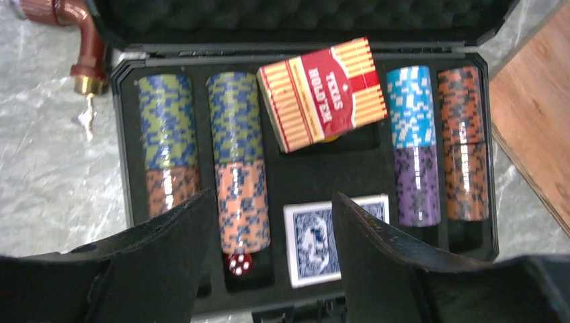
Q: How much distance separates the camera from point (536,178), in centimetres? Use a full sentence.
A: The distance between the lens and point (536,178) is 34.0cm.
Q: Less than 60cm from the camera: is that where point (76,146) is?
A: yes
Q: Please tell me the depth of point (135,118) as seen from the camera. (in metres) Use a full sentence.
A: Point (135,118) appears at a camera distance of 0.216m.
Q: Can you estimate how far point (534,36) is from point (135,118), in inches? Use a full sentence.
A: The real-world distance between point (135,118) and point (534,36) is approximately 17.1in.
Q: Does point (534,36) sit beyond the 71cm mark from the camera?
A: no
